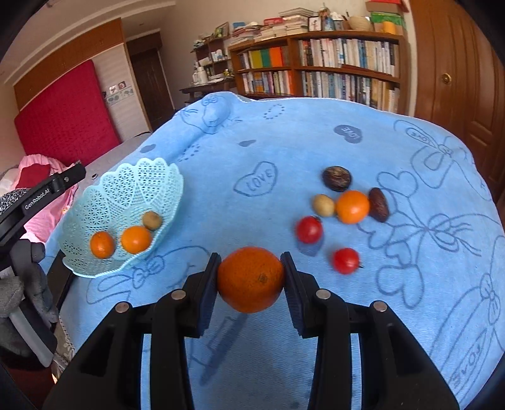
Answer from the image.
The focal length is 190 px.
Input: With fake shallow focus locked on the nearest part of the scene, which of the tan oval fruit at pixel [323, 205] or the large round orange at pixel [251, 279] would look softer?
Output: the tan oval fruit
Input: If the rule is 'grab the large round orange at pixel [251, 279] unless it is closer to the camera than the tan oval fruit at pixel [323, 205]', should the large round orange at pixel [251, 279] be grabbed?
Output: no
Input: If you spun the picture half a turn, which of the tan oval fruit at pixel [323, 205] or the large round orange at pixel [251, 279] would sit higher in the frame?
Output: the large round orange
